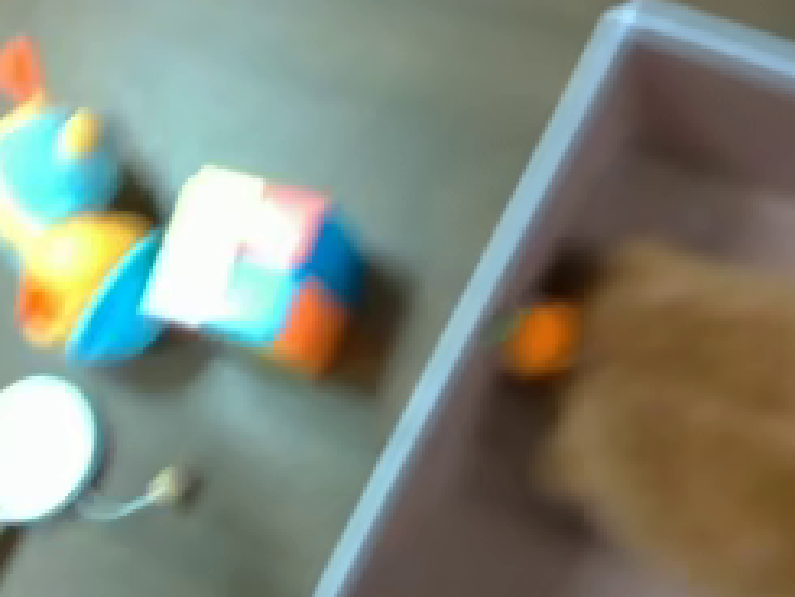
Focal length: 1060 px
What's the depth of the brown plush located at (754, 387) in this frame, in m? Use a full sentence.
Measured from the camera, the brown plush located at (754, 387) is 0.264 m away.

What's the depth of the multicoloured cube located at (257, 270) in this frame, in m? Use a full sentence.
Measured from the camera, the multicoloured cube located at (257, 270) is 0.339 m away.

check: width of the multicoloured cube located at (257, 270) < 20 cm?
yes

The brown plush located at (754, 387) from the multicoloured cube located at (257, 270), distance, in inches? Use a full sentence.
A string stretched from the brown plush located at (754, 387) to the multicoloured cube located at (257, 270) would measure 6.1 in.

